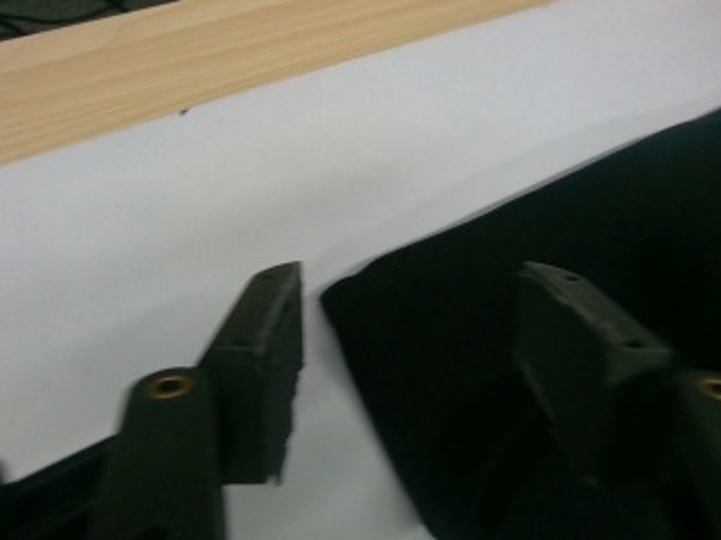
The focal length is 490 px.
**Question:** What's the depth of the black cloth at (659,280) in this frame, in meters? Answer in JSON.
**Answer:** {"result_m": 0.185}

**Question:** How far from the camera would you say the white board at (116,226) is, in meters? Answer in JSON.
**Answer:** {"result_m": 0.182}

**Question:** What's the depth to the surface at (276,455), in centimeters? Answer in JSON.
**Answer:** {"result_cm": 7.9}

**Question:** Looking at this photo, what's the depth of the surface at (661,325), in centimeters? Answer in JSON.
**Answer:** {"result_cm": 17.8}

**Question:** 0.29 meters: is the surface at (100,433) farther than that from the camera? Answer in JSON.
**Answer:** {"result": false}

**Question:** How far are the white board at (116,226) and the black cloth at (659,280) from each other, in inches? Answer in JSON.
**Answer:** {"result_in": 8.1}

